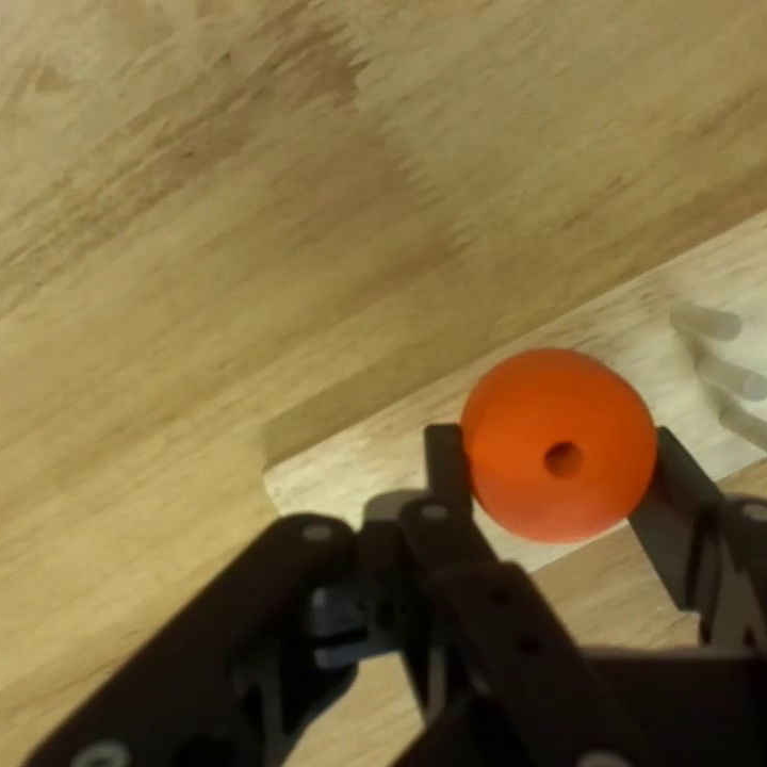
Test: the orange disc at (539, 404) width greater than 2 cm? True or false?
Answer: True
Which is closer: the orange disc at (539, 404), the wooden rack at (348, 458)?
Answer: The orange disc
